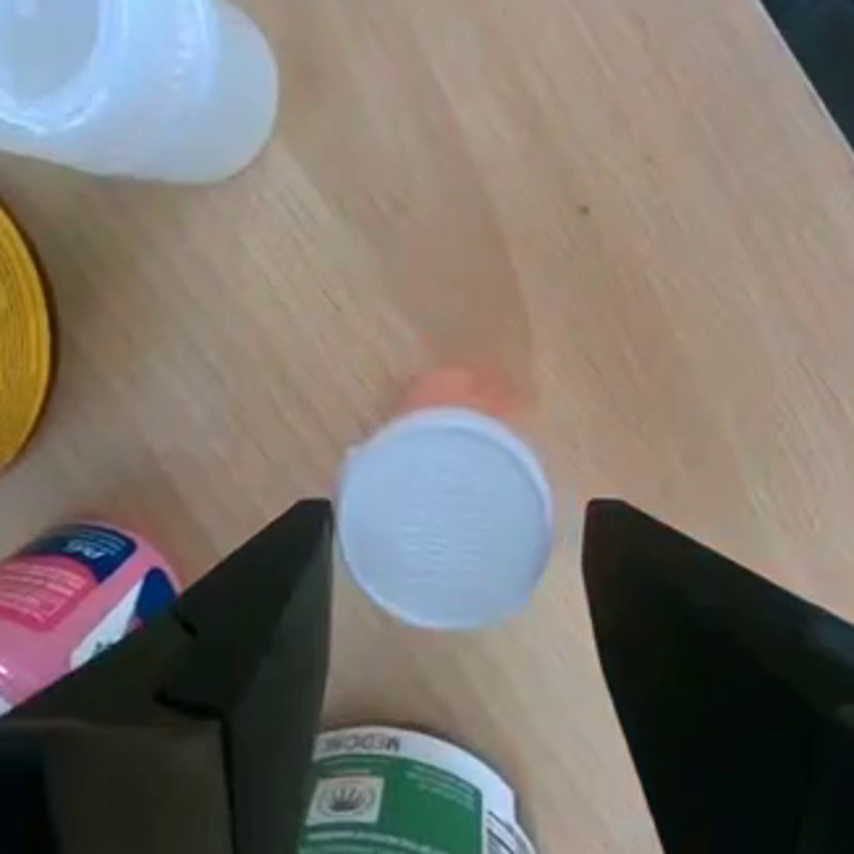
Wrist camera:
Right or left — which way should the gripper go to line up with the small white bottle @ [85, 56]?
left
When the white cap @ [446, 509] is moved to the small white bottle, does it go right or left in the photo?
left
From what you can see on screen, is the small white bottle up or down from the white cap @ [446, 509]?
up
